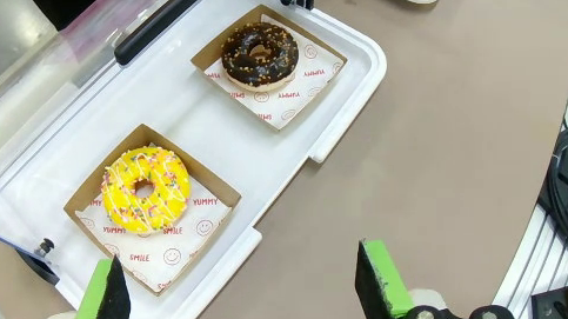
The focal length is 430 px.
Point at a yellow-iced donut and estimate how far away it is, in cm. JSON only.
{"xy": [156, 168], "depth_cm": 43.4}
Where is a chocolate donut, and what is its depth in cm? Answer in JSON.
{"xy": [259, 54], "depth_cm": 50.5}
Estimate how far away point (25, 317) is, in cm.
40.2
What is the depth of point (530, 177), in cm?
43.7
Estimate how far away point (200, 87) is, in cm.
51.8
